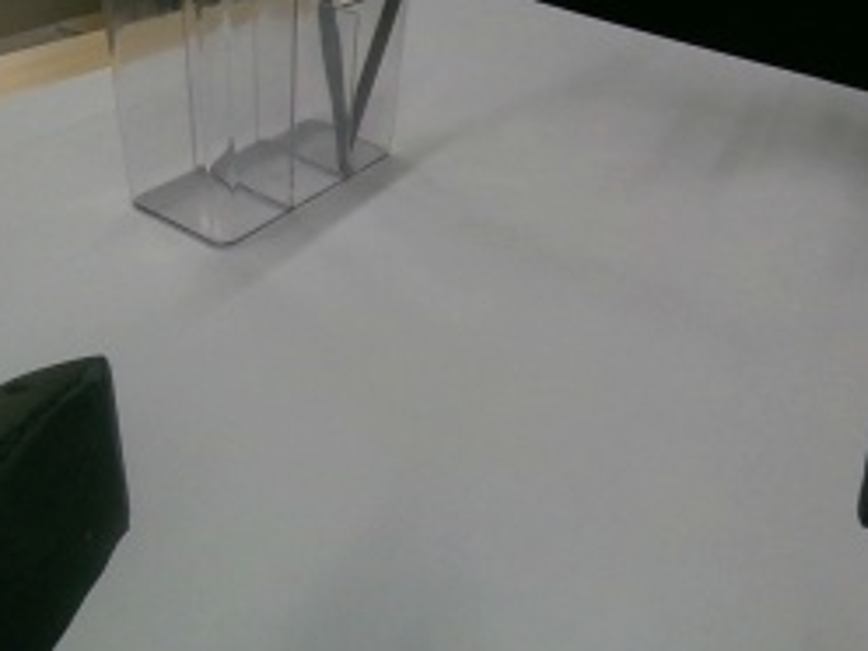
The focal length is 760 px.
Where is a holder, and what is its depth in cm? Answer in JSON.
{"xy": [246, 85], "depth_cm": 28.5}
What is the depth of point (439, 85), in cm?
47.7
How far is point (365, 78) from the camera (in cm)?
34.7
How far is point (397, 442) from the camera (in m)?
0.243
